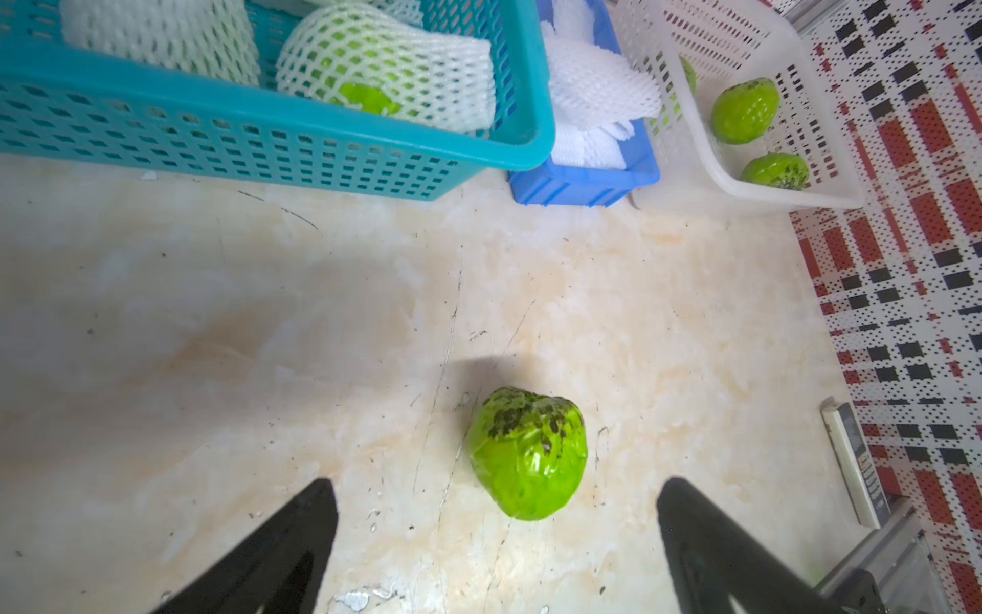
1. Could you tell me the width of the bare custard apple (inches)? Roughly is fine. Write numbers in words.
three inches
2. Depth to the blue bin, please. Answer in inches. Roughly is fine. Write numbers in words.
eleven inches
